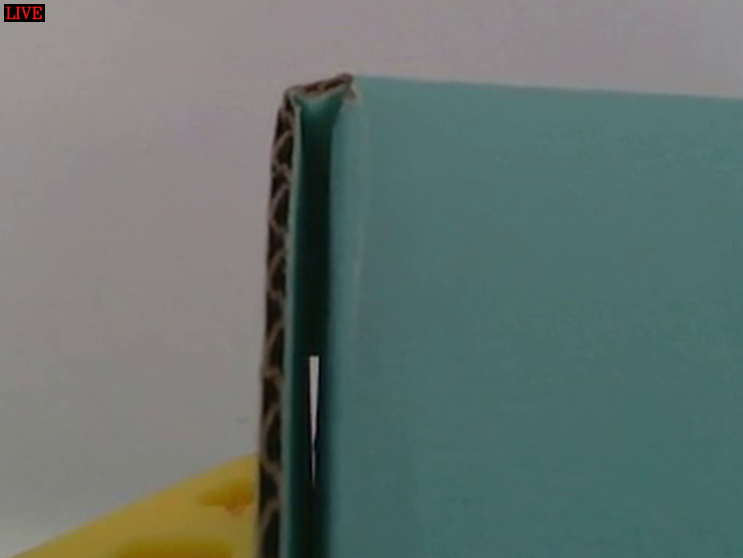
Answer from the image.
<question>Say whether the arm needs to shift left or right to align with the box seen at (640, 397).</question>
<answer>right</answer>
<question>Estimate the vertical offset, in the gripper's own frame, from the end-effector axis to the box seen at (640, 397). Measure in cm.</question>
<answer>up by 3.6</answer>
